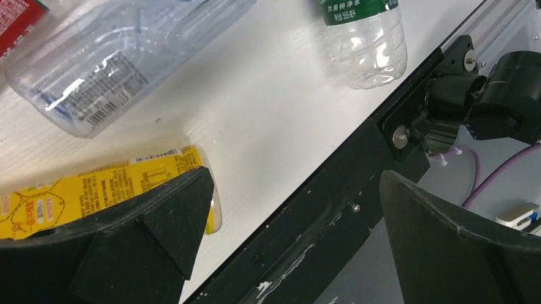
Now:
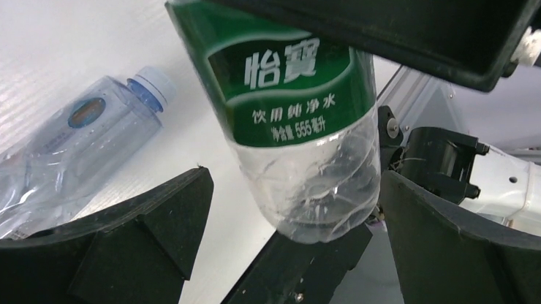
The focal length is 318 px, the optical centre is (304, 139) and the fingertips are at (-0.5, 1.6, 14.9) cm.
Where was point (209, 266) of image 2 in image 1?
[289, 152]
